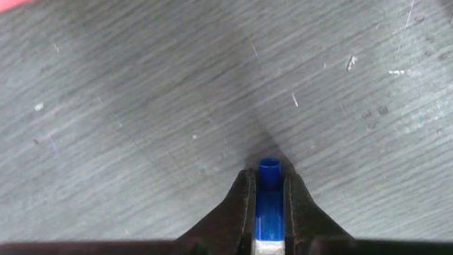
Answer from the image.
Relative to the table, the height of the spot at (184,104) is 0 mm.
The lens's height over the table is 137 mm.
